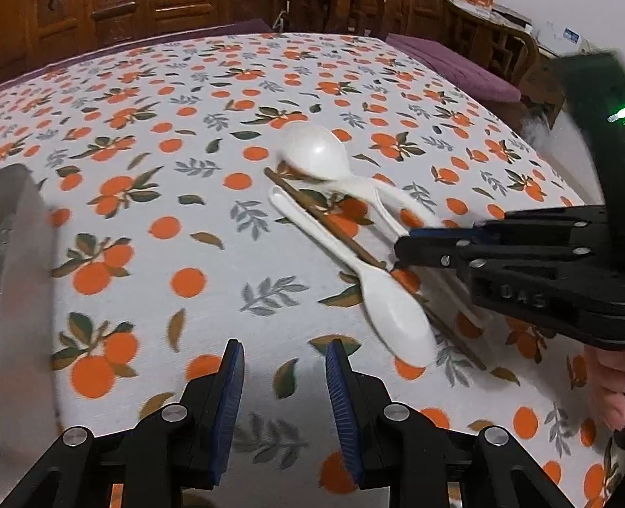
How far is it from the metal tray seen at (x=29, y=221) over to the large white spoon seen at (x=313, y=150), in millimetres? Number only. 209
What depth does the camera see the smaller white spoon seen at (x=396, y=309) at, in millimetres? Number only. 176
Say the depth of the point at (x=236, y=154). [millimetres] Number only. 270
